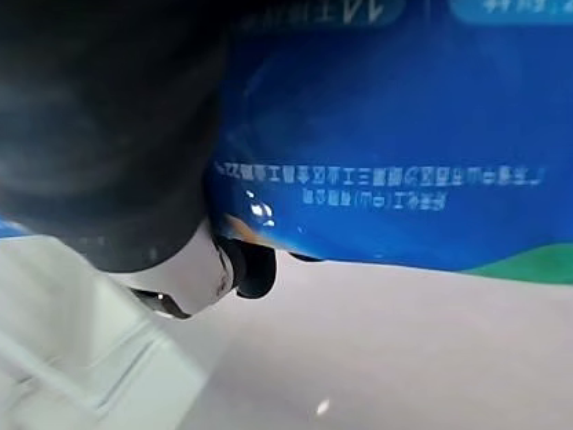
How far does the spot at column 300, row 126 lie from the point of view of this shot? Tell me briefly. 7.6 cm or so.
How far is the spot at column 83, row 241 from me, looking through this camera? Tell me briefly. 7.8 cm from the camera.
depth of the spot at column 469, row 68
Tell me briefly. Depth: 6.5 cm.
How far from the spot at column 469, row 68 is the spot at column 419, row 104? Tell me briefly. Best guess: 0.8 cm.
The spot at column 449, row 24 — depth? Tell me briefly. 6.5 cm from the camera.
Quick one: depth of the spot at column 419, row 104? Tell me briefly. 6.8 cm or so.
Which one is closer to the lens, the spot at column 524, row 141 or the spot at column 130, row 266, in this image? Answer in a sentence. The spot at column 524, row 141 is nearer.
What is the direct line distance between the spot at column 449, row 24 and the spot at column 83, row 241? Tell me briefly. approx 7.0 cm
